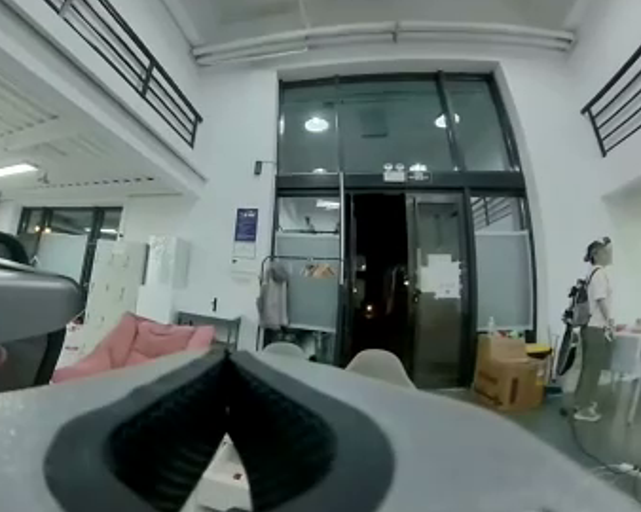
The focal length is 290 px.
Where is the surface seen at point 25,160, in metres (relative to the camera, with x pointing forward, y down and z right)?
(2.396, -1.231, -3.956)

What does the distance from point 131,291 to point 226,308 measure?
1.319 m

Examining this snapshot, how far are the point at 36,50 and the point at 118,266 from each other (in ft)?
9.663

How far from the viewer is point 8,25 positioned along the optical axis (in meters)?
0.745

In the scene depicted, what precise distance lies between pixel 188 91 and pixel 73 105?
2.491 metres

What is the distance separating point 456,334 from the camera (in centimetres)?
389.8

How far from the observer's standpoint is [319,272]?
3925mm

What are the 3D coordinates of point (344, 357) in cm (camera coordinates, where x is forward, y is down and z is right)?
(386.6, 132.3, 34.2)

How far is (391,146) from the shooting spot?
13.748ft

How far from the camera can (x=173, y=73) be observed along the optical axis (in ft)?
10.449

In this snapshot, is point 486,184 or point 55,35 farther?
point 486,184

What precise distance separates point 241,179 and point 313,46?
2.492m

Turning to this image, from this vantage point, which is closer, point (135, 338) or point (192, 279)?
point (135, 338)

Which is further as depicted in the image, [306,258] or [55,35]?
[306,258]

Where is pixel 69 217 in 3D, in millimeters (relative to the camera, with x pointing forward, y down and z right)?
(4099, -627, -4798)

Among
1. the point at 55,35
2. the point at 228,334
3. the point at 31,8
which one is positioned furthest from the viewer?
the point at 228,334

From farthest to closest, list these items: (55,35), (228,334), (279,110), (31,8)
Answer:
(279,110) → (228,334) → (55,35) → (31,8)

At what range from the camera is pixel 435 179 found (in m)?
4.057

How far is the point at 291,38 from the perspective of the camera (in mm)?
3684

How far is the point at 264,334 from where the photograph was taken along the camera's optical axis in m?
3.704

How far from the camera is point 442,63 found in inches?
161.01

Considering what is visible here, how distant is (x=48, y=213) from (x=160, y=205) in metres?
3.126

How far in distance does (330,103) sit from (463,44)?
8.016ft
